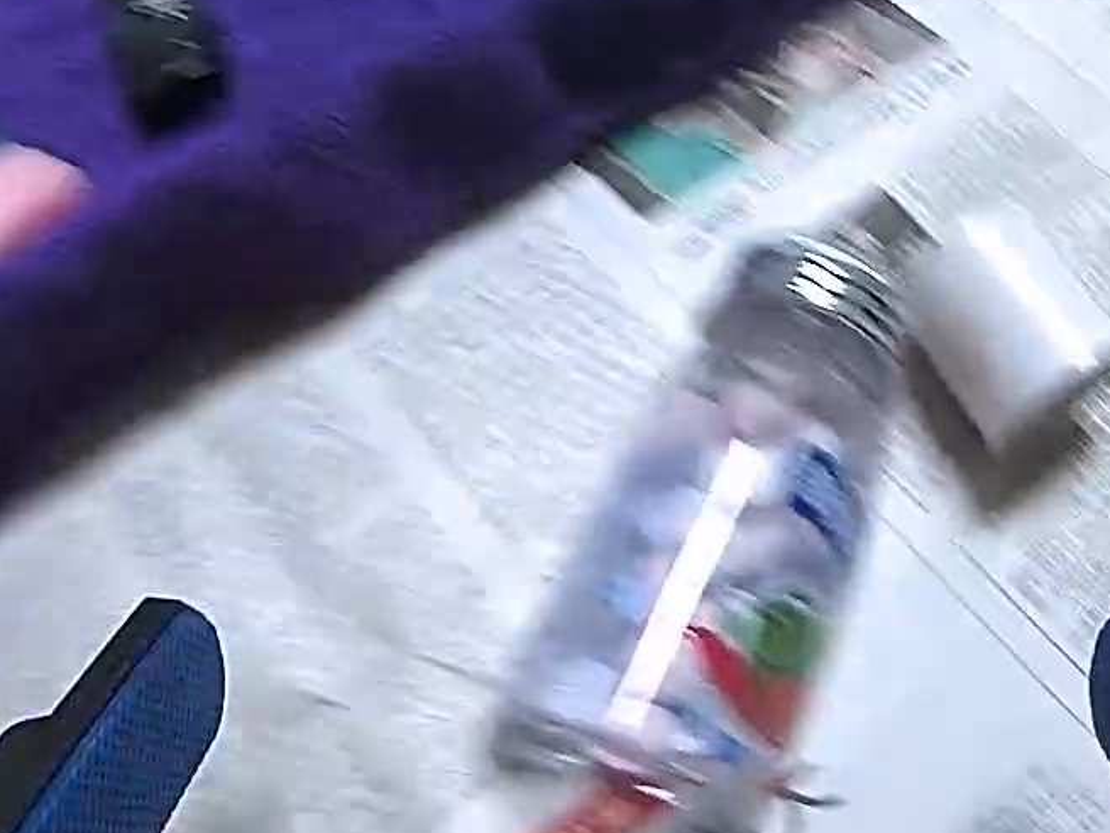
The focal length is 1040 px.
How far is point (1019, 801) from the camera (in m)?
0.137
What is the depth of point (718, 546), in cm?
12.8
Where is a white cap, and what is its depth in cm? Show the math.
Pixel: (1009, 324)
Edge pixels: (939, 237), (1067, 406)
Span in the image = sqrt((1067 - 939)**2 + (406 - 237)**2) = 212 px
Physical span ~ 3.3 cm
Distance from the camera = focal length * physical span / span in the image = 1040 * 3.3 / 212 = 16.2 cm
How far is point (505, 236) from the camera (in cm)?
18.6
